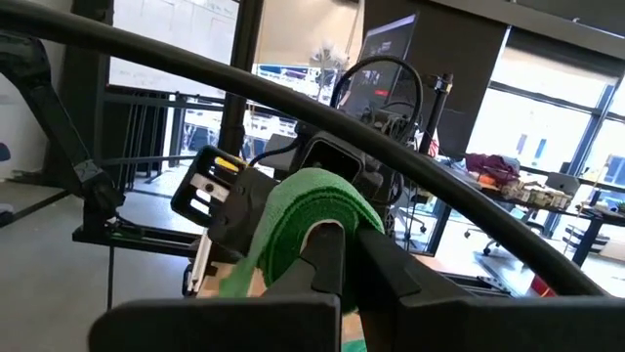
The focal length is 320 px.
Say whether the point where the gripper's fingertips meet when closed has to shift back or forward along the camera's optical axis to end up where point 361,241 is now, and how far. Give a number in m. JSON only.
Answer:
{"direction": "back", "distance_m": 0.022}

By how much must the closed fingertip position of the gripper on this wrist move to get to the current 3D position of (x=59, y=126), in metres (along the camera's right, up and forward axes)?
(-0.454, 0.105, 0.426)

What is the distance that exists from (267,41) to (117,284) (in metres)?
2.592

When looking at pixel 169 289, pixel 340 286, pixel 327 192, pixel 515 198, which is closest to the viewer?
pixel 340 286

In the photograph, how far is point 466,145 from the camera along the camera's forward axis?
349.8 centimetres

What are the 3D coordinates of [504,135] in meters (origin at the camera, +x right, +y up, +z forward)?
(2.123, 0.475, 3.572)

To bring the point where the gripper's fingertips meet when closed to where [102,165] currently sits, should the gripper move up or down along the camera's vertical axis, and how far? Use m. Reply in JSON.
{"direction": "up", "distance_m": 0.103}

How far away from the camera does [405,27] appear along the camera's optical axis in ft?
3.613

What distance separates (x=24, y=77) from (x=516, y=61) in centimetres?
411.4

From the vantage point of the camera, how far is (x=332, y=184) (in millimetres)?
98

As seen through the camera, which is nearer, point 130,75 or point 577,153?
point 130,75

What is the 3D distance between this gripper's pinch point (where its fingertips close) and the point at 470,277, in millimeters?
868

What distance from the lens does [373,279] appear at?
0.241ft

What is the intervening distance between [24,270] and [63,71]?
1490 mm

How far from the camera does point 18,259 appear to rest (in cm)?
158.5

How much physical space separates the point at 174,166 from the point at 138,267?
66.65 inches

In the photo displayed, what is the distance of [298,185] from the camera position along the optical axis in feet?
0.341

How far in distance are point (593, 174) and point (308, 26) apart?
3619 mm

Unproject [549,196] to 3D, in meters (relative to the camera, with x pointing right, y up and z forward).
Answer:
(1.635, -0.134, 2.210)

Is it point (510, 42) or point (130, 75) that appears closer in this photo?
point (130, 75)

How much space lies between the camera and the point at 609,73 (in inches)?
136.84

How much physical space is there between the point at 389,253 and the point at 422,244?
9.961ft

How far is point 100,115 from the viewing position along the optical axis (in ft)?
7.231

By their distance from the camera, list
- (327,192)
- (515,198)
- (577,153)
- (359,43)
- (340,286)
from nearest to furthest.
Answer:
(340,286) < (327,192) < (515,198) < (359,43) < (577,153)

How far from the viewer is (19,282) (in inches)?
57.08

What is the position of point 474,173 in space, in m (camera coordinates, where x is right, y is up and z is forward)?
(1.166, 0.027, 2.348)

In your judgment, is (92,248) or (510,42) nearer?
(92,248)
